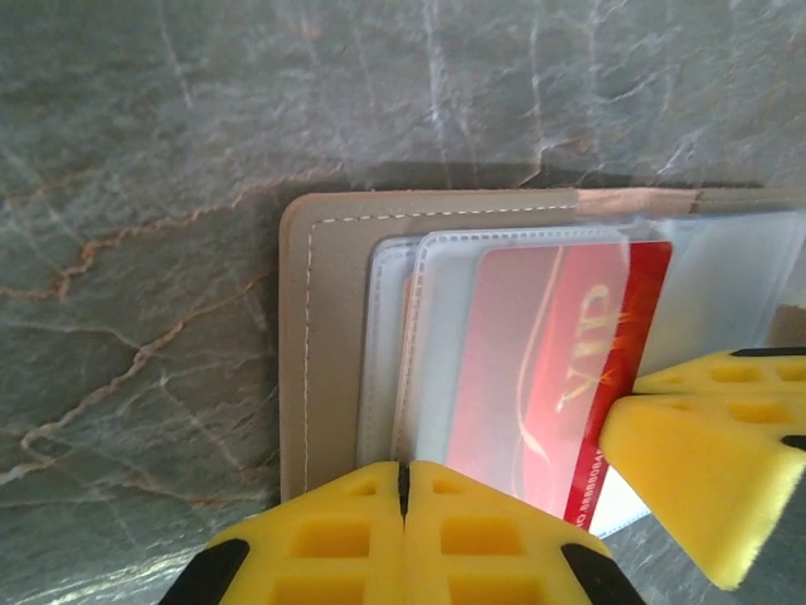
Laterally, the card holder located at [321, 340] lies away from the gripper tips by 13 mm left.
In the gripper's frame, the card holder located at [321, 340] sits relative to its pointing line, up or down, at 32 mm up.
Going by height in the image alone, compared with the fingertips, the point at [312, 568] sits lower.
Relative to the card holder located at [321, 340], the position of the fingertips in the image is lower.
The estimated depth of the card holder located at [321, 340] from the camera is 80 mm.
